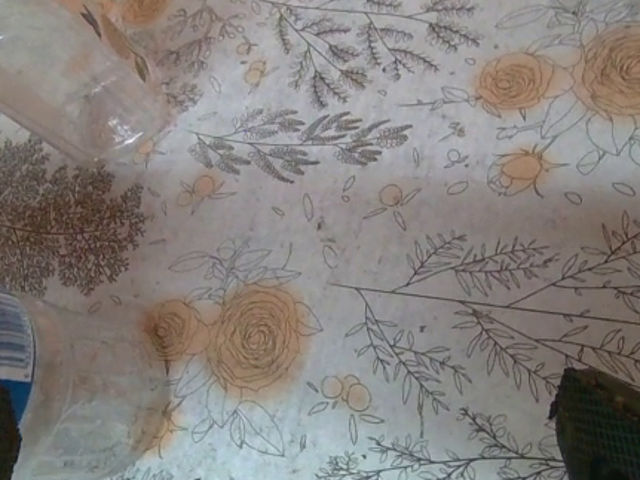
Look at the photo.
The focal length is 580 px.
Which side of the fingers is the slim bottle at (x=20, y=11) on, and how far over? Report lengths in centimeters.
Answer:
Left 10.1 centimeters
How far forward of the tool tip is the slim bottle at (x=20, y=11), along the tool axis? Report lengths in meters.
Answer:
0.161 meters
